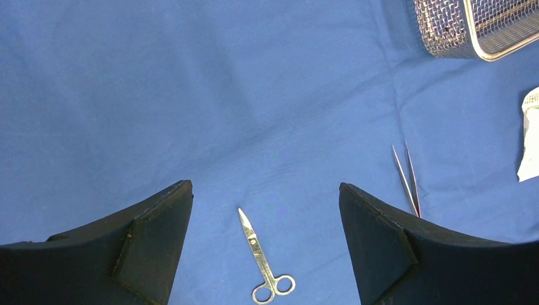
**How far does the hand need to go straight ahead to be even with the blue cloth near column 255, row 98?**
5.4 in

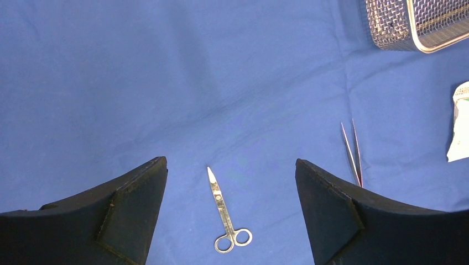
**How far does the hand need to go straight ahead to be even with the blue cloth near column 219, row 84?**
5.8 in

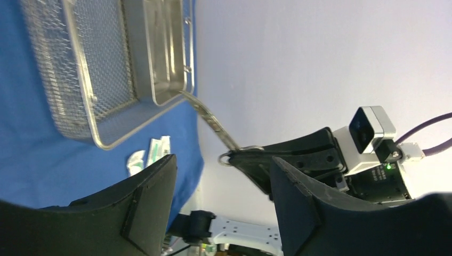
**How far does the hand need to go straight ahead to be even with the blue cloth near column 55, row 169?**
2.9 in

